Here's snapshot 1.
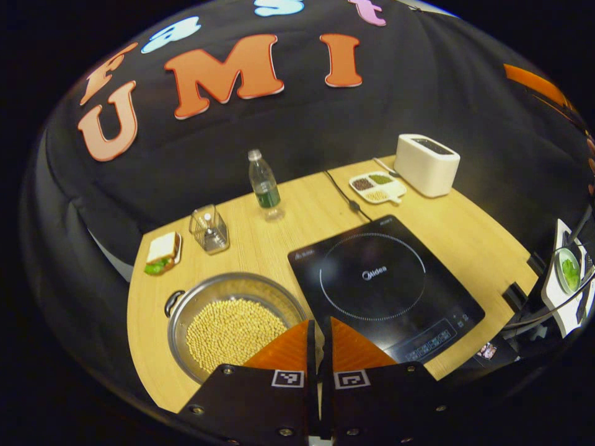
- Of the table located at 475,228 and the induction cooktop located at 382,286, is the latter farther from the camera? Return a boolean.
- False
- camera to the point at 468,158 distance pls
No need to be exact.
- About 52 cm.
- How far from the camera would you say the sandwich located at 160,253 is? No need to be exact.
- About 48 cm.
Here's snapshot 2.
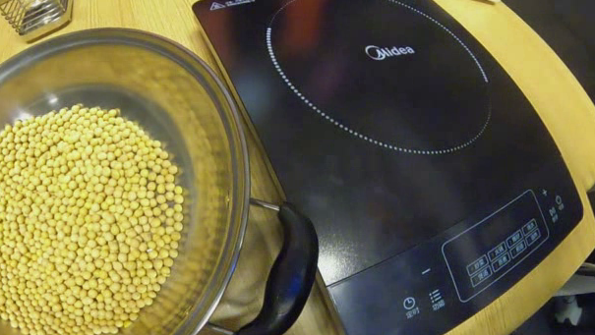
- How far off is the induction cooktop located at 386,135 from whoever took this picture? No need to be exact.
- About 20 cm.
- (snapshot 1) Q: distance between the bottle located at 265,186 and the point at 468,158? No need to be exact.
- About 76 cm.
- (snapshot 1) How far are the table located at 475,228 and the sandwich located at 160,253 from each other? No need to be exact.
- About 91 cm.
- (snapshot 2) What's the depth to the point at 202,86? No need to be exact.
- About 17 cm.
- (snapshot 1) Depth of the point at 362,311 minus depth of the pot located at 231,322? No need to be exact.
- About -6 cm.
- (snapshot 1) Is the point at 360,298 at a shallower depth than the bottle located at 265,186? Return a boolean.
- True
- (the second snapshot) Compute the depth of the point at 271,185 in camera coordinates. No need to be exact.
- About 22 cm.
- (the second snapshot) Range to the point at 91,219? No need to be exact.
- About 18 cm.
